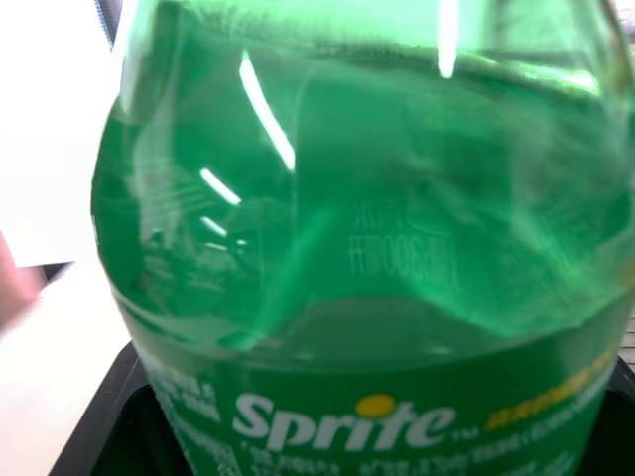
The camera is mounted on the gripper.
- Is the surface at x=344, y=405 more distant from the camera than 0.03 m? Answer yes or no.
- Yes
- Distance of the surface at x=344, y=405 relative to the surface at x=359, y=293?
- 0.04 m
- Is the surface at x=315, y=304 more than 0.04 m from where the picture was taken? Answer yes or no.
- Yes
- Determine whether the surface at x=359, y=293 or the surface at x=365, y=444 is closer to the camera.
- The surface at x=365, y=444
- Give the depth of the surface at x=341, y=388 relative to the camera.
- 0.07 m
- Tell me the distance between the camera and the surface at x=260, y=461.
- 0.07 m
